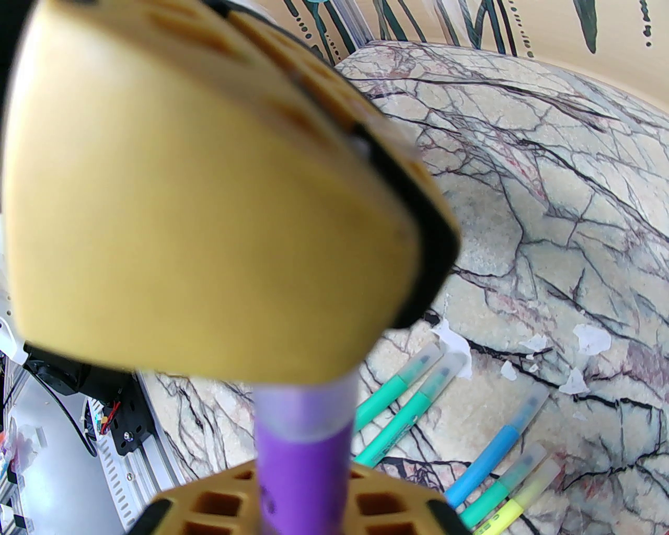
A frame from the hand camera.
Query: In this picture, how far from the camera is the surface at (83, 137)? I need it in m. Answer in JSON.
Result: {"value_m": 0.023}
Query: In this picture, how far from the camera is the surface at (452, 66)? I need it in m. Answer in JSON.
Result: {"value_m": 0.435}
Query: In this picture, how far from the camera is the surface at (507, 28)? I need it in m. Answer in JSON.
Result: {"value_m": 0.372}
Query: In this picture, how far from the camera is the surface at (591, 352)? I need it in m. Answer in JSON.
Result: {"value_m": 0.178}
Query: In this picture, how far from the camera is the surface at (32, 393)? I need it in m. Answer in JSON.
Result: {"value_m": 0.544}
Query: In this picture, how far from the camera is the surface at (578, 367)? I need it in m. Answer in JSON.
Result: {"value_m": 0.179}
